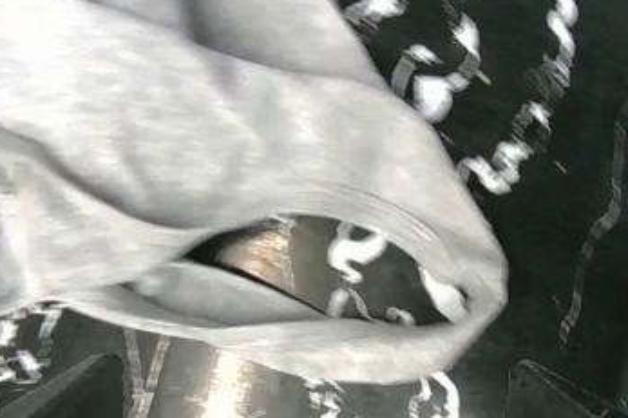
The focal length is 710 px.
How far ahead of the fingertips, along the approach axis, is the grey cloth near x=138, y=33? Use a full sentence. Looking down the gripper's axis, the fingertips are behind the grey cloth near x=138, y=33 by 0.174 metres.
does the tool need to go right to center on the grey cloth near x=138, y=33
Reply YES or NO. NO
